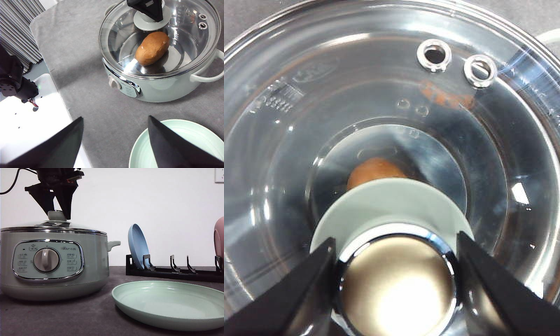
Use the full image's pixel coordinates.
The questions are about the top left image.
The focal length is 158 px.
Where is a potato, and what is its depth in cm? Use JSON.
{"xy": [152, 48], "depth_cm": 35.2}
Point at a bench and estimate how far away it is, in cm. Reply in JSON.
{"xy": [81, 62], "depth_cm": 51.7}
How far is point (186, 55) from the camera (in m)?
0.39
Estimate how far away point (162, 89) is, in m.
0.31
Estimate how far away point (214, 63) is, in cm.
40.3
